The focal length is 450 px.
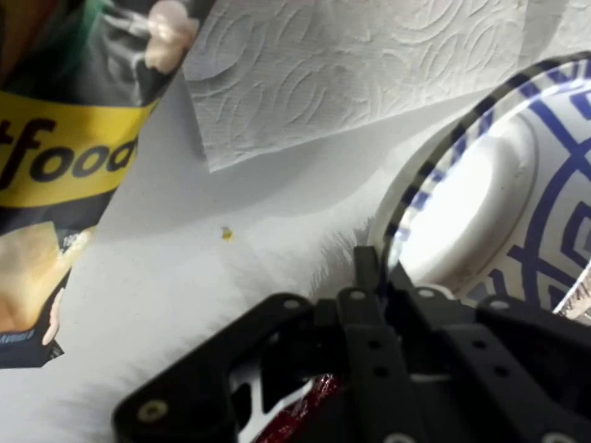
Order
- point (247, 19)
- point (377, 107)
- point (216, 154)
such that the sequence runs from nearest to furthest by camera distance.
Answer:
1. point (247, 19)
2. point (216, 154)
3. point (377, 107)

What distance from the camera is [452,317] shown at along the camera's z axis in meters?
0.118

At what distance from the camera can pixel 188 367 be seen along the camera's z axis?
97 mm

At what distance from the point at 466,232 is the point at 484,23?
0.098 meters

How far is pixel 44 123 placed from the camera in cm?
10.4

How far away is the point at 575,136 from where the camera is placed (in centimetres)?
17.8

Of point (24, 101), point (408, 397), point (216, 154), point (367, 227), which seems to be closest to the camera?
point (408, 397)

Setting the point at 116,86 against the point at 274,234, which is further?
the point at 274,234

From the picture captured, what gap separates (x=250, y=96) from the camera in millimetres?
183

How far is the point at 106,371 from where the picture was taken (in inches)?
8.69

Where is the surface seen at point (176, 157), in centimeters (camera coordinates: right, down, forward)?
(-4.8, -2.6, 18.2)

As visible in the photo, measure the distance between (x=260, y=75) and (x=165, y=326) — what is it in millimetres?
129

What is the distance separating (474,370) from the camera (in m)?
0.091

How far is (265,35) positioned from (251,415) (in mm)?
135

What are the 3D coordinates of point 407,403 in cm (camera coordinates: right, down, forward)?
(2.0, 3.2, 7.9)

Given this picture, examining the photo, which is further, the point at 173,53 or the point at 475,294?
the point at 475,294

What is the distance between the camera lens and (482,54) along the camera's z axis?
22.0cm

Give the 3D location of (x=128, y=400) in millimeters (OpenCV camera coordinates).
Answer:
(-33, 35, 89)

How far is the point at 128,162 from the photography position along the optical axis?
13.1 cm

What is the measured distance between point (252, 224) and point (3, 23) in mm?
134

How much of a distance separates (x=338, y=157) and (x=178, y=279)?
0.315 ft

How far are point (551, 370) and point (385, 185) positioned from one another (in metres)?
0.144

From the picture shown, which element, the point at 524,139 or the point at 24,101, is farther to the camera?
the point at 524,139
